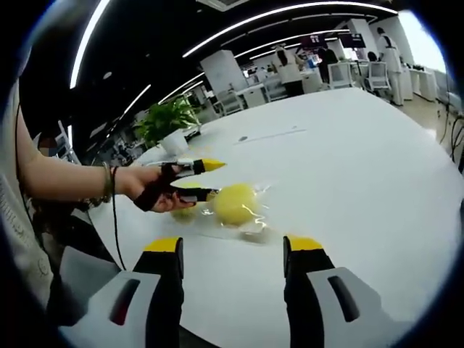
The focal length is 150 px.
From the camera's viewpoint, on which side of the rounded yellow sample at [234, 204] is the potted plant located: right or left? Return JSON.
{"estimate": "left"}

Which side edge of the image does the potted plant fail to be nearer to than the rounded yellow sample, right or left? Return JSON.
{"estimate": "right"}

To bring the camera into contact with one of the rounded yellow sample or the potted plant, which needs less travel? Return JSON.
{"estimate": "the rounded yellow sample"}

